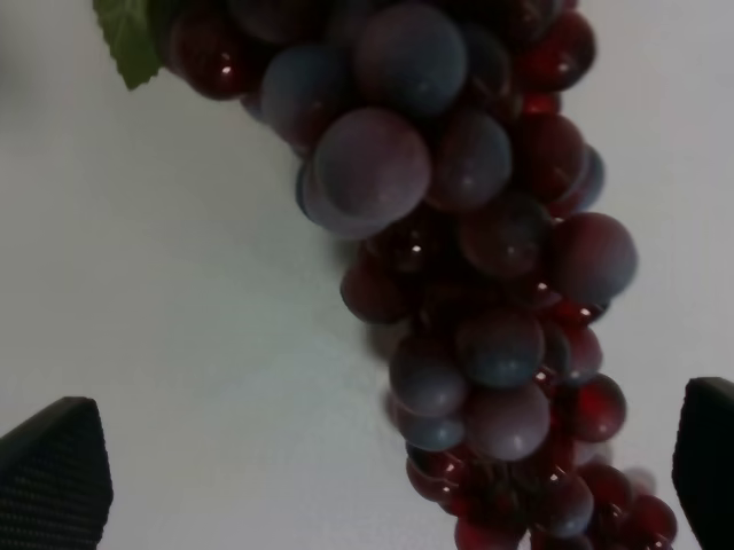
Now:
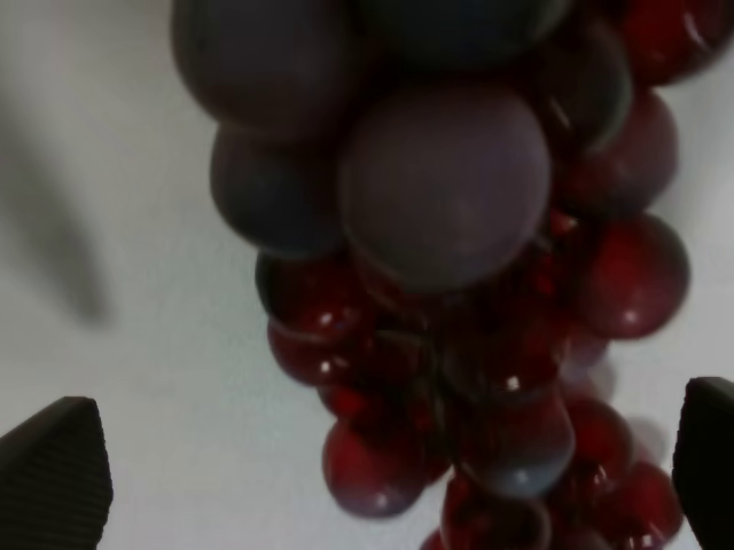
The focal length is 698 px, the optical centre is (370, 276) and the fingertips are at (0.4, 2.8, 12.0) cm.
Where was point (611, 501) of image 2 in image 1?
[628, 524]
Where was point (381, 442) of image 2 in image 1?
[487, 525]
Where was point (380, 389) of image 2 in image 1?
[477, 494]
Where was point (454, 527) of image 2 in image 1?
out of view
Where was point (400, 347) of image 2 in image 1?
[484, 468]
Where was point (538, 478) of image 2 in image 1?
[579, 522]
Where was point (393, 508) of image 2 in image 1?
out of view
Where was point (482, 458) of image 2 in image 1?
[546, 521]
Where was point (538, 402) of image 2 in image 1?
[569, 483]
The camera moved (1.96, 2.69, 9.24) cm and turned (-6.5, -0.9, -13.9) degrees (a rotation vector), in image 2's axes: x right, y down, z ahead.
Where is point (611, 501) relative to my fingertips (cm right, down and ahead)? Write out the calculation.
Match in image 1: (628, 524)
Lens distortion: small
With the camera's turn undone = (628, 524) rotated by (6.5, 0.9, 13.9) degrees = (575, 493)
Parallax in x = 575 - 611 = -36 px
Pixels from centre = 575 - 370 = 205 px
Depth = (focal length * move right - pixels from centre * move ahead) / parallax = (698 * 1.96 - 205 * 9.24) / (-36) = (1368.08 - 1894.2) / (-36) = -526.12 / (-36) = 14.6 cm
Right of the camera = (x - centre x) * depth / focal length = (611 - 370) * 14.6 / 698 = 5.0 cm
Down from the camera = (y - centre y) * depth / focal length = (501 - 276) * 14.6 / 698 = 4.7 cm
From the fingertips = (right, down, depth) - fingertips = (5.0, 4.7, 14.6) - (0.4, 2.8, 12.0) = (4.6, 1.9, 2.6) cm
If I closed now, would that point be between the fingertips? no
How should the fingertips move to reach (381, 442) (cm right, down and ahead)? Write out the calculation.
Match in image 1: (487, 525)
Lens distortion: small
With the camera's turn undone = (487, 525) rotated by (6.5, 0.9, 13.9) degrees = (442, 461)
Parallax in x = 442 - 381 = 61 px
Pixels from centre = 442 - 370 = 72 px
Depth = (focal length * move right - pixels from centre * move ahead) / parallax = (698 * 1.96 - 72 * 9.24) / 61 = (1368.08 - 665.28) / 61 = 702.8 / 61 = 11.5 cm
Right of the camera = (x - centre x) * depth / focal length = (381 - 370) * 11.5 / 698 = 0.2 cm
Down from the camera = (y - centre y) * depth / focal length = (442 - 276) * 11.5 / 698 = 2.7 cm
From the fingertips = (right, down, depth) - fingertips = (0.2, 2.7, 11.5) - (0.4, 2.8, 12.0) = (-0.2, -0.1, -0.5) cm
If I closed now, would that point be between the fingertips? yes
